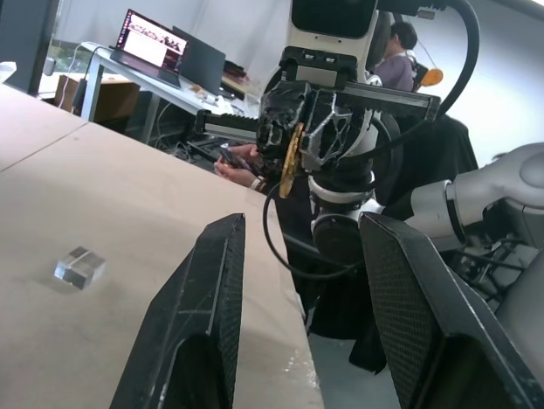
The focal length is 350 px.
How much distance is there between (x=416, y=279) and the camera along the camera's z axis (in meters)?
0.065

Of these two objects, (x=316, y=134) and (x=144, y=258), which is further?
(x=144, y=258)

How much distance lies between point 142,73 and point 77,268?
119.4 centimetres

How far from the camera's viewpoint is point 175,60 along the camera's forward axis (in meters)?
1.481

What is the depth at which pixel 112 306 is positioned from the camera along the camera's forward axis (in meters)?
0.302

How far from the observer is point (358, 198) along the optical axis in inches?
12.79

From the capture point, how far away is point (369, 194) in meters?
0.323

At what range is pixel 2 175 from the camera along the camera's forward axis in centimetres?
38.9

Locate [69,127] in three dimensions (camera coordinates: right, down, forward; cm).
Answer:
(-34.7, -13.3, 58.3)

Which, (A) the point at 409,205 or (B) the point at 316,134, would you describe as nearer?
(B) the point at 316,134

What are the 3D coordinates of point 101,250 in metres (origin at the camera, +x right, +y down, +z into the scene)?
(-0.177, 0.048, 0.355)

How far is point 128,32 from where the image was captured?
4.619 feet

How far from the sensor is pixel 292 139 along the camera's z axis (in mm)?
99

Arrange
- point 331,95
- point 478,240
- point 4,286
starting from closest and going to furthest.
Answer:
point 331,95
point 4,286
point 478,240

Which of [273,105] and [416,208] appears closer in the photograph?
[273,105]

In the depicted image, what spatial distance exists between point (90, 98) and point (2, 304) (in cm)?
136.3

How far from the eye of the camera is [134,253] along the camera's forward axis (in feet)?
1.233

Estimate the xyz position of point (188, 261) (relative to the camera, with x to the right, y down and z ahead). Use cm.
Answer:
(-1.8, 1.2, 7.3)

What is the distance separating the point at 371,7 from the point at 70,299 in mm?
306

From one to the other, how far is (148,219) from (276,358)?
239 millimetres

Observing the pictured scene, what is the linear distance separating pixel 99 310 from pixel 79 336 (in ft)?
0.103

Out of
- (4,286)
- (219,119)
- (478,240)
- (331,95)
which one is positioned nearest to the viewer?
(331,95)

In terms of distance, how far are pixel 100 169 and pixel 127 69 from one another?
38.02 inches
